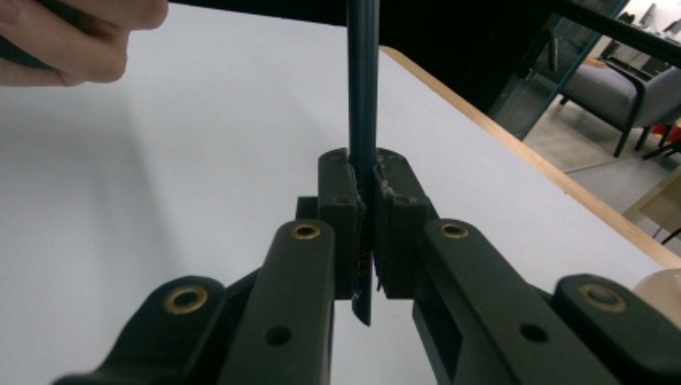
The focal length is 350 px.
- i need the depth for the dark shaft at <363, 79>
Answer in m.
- Approximately 0.092 m.
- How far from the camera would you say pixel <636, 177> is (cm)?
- Approximately 246.5 cm.
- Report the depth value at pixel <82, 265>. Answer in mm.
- Approximately 151 mm.
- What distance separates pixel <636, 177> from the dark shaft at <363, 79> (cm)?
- Approximately 317.7 cm.
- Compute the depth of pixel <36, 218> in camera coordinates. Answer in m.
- Approximately 0.160 m.
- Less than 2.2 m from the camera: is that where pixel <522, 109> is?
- Yes.
